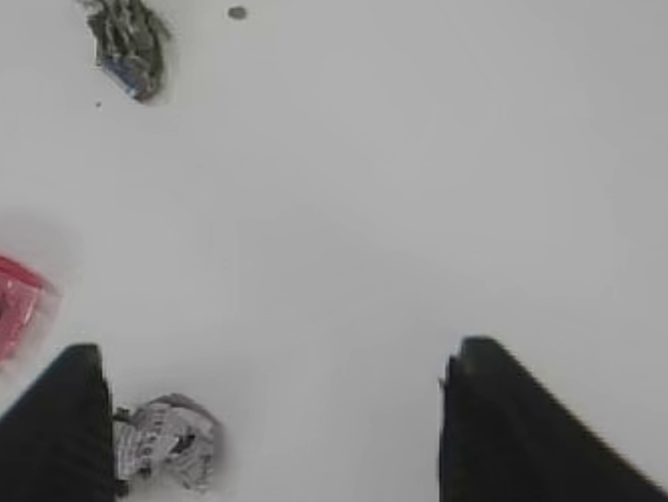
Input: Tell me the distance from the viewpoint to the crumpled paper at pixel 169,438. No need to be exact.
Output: ~0.29 meters
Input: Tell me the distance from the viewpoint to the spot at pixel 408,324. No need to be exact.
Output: ~0.32 meters
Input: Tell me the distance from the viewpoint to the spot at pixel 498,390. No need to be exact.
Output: ~0.10 meters
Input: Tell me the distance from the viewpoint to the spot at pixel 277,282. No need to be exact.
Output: ~0.33 meters
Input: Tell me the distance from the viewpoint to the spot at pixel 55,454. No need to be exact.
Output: ~0.09 meters
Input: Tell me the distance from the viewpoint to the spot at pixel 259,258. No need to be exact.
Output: ~0.33 meters
